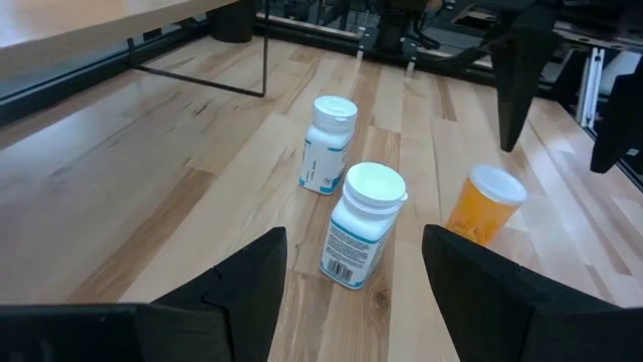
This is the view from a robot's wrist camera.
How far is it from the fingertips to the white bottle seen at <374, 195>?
9.1 centimeters.
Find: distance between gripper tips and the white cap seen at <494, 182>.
19.3 centimeters.
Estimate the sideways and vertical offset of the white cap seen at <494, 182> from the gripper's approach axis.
12.4 centimeters to the right, 3.1 centimeters down.
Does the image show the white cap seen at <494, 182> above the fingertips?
Yes.
